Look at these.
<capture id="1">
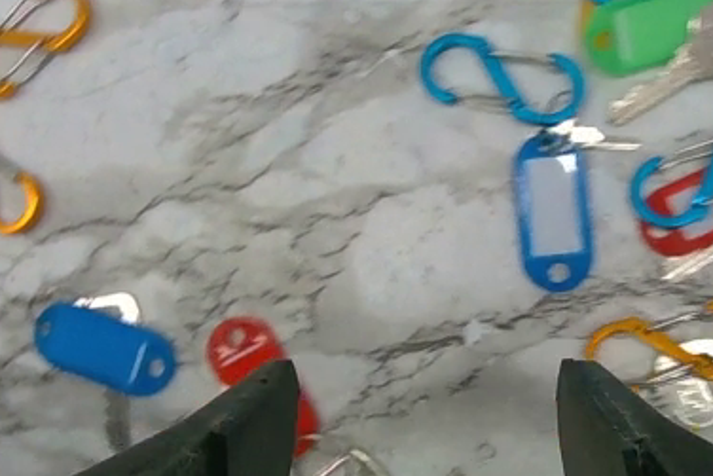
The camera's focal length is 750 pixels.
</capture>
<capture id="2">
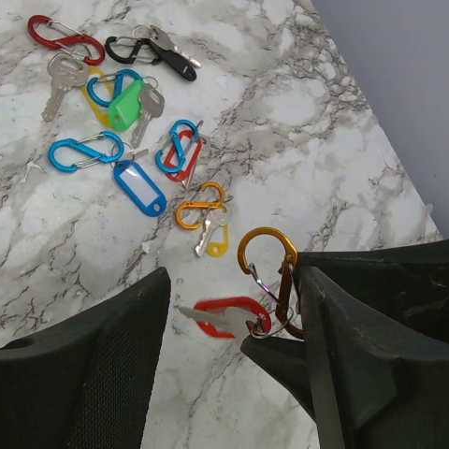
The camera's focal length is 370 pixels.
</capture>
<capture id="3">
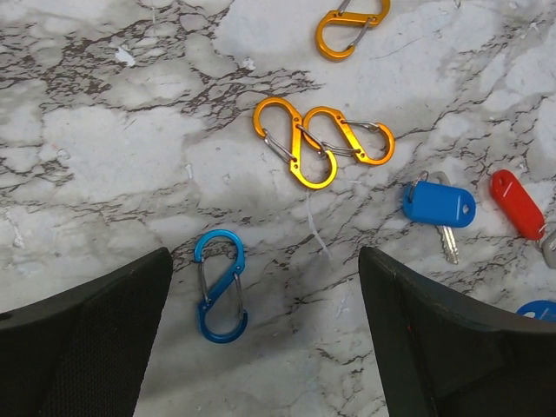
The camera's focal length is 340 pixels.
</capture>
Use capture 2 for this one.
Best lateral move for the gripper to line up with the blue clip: left.
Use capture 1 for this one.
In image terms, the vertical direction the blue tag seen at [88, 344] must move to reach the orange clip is up.
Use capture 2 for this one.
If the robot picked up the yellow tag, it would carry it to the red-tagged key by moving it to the right in the frame.
